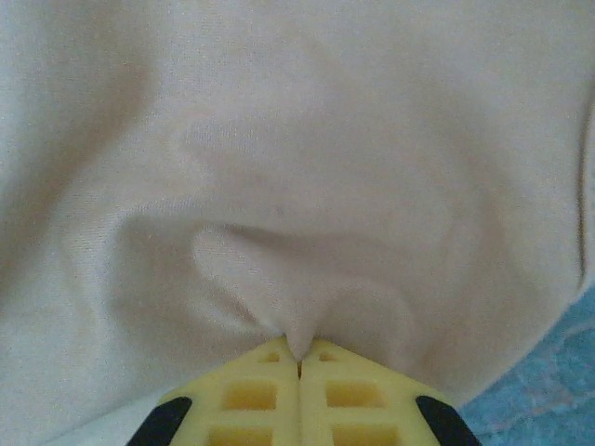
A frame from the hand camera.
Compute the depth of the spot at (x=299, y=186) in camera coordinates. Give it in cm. About 8.7 centimetres.
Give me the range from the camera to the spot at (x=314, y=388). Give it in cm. About 6.6 centimetres.
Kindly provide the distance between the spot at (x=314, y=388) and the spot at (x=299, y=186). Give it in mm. About 44 millimetres.
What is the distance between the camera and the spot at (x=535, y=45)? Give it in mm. About 79 millimetres.
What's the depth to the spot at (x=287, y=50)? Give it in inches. About 3.3 inches.
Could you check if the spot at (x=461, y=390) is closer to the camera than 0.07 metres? Nope.
